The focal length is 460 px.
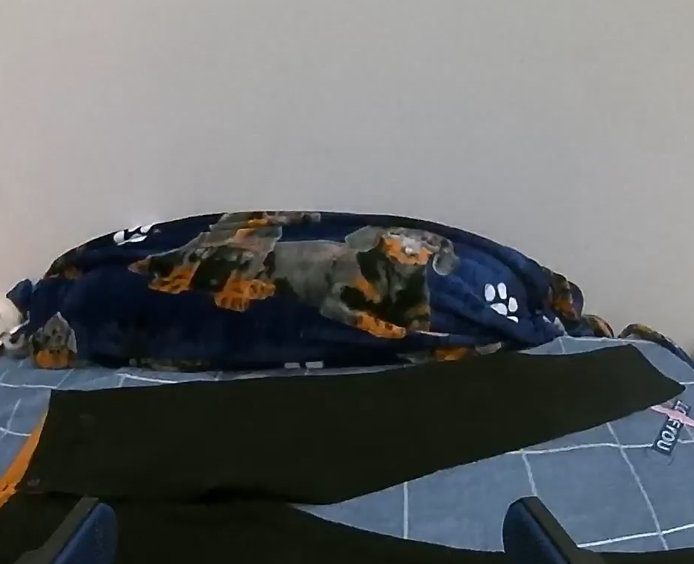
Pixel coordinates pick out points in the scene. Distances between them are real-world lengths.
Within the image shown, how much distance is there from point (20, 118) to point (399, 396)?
794 mm

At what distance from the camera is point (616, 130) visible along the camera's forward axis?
0.644m

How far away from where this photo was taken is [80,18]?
1.936 feet

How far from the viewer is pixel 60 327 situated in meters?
0.583

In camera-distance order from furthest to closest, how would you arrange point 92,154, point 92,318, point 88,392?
point 92,154, point 92,318, point 88,392

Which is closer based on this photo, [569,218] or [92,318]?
[92,318]

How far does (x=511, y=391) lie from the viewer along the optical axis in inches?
20.46

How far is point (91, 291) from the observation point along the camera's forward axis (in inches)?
23.67

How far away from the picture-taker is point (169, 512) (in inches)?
13.19

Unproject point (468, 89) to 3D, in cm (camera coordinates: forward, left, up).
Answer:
(63.8, -18.4, 29.7)

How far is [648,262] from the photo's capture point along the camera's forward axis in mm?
709

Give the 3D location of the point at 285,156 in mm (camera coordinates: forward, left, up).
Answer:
(678, 90, 193)

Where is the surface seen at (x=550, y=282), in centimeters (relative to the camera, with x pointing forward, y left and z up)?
(69.4, -32.9, 1.0)

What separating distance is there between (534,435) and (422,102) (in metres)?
0.481

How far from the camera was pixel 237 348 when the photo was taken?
558mm

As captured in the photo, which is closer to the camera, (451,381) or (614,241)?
(451,381)

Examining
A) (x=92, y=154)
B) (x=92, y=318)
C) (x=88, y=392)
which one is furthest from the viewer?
(x=92, y=154)

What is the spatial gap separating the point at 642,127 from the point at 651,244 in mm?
208

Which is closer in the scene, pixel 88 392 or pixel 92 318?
pixel 88 392

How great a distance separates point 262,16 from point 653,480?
30.62 inches

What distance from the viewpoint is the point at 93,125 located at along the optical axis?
0.657m

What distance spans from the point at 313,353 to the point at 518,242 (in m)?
0.383

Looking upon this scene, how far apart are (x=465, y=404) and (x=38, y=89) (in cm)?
84.3
